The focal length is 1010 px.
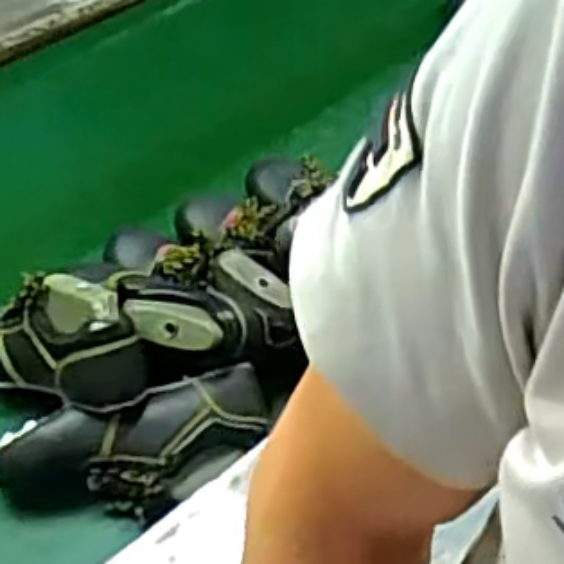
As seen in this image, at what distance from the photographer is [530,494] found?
0.257 m

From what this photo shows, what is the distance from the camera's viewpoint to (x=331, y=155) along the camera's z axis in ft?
4.520

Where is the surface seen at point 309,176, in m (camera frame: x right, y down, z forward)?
(0.033, -0.124, 1.180)

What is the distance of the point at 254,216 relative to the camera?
1155 millimetres

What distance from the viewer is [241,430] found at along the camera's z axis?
100.8 centimetres

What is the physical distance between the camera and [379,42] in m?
1.456

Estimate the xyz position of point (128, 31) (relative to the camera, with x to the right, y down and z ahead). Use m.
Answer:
(-0.241, -0.392, 1.535)

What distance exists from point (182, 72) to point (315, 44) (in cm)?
25.3

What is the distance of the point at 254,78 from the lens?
5.385 feet

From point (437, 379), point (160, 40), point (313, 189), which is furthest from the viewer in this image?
point (160, 40)

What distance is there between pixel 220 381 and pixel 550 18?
2.627ft

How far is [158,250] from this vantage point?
115.1cm

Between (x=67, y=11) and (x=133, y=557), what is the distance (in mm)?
876

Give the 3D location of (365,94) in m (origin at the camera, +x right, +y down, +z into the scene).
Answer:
(0.114, -0.257, 1.361)

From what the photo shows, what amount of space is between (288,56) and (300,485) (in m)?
1.332

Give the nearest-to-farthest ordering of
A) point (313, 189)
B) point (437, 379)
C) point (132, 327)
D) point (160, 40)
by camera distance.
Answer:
point (437, 379) → point (132, 327) → point (313, 189) → point (160, 40)

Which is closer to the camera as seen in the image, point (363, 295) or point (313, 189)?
point (363, 295)

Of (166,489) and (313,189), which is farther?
(313,189)

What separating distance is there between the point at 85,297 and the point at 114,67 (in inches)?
26.33

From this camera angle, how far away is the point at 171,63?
1.570 metres

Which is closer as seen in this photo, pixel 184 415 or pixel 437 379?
pixel 437 379

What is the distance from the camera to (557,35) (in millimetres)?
232
